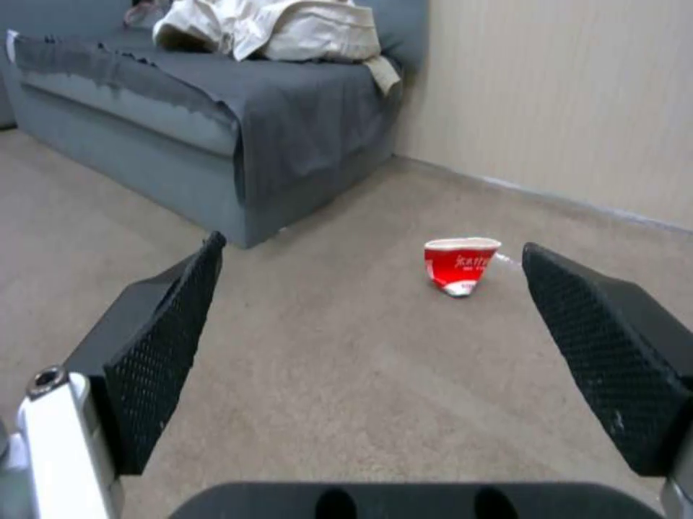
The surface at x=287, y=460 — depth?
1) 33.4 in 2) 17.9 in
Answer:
2)
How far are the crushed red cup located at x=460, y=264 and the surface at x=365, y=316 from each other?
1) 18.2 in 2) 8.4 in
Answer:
2)
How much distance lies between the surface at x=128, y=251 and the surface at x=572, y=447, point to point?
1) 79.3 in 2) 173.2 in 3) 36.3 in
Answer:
3)
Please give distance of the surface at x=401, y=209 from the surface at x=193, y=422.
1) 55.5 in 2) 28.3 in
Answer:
2)
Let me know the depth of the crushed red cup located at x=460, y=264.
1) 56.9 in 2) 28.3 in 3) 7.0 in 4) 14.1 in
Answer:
2)
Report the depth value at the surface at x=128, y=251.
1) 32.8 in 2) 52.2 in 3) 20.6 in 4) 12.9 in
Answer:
1)
